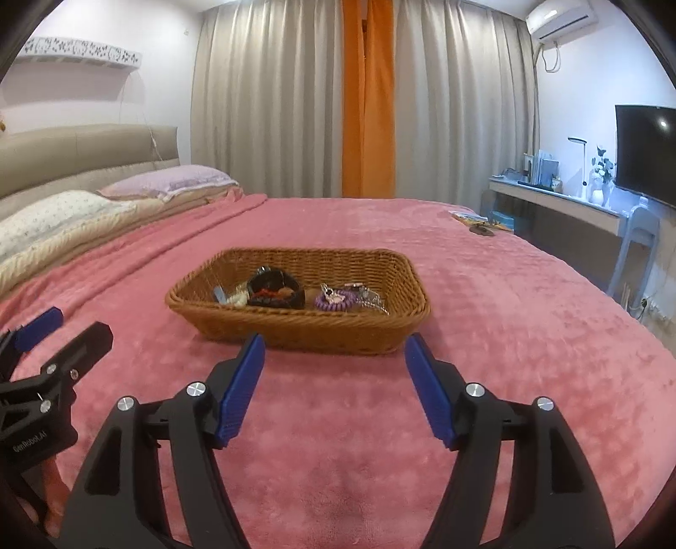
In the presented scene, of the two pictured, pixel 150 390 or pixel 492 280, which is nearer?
pixel 150 390

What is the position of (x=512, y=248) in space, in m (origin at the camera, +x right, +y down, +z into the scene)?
(0.510, -0.077, 0.629)

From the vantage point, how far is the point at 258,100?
1.73 m

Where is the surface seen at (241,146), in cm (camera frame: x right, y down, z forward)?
(-81.5, -109.4, 192.9)

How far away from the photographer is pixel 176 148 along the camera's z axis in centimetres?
146.5

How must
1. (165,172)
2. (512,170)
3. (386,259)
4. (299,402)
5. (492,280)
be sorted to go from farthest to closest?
(512,170)
(165,172)
(492,280)
(386,259)
(299,402)

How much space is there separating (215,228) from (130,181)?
566 mm

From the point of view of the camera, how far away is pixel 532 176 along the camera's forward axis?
5.195ft

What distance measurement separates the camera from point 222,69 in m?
1.62

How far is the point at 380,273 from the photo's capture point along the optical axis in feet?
1.25

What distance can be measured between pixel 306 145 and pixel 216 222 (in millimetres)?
1337

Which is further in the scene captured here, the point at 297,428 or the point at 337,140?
the point at 337,140

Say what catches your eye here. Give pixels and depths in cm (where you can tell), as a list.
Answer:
- pink bedspread (486, 338): 27.4 cm
- desk (558, 203)
- purple coil hair tie (334, 301)
- black watch-like band (277, 287)

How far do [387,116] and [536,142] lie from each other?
4.594ft

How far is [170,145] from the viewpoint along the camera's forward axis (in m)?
1.40

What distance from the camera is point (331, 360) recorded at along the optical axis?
25.5 centimetres

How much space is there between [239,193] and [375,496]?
1.48m

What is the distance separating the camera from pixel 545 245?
1.61m
